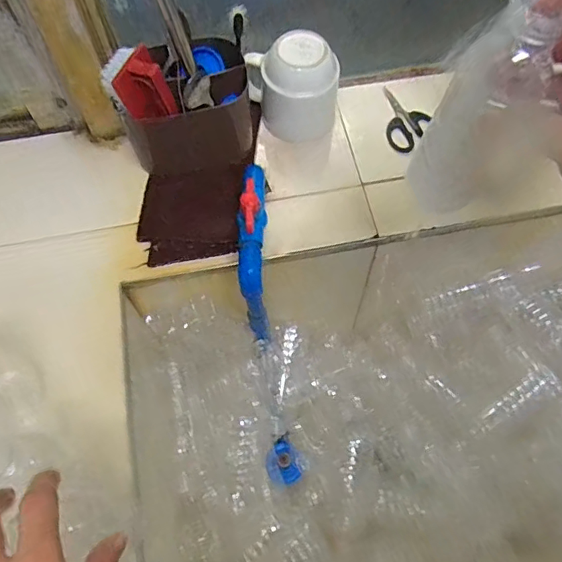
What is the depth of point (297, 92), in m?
0.586
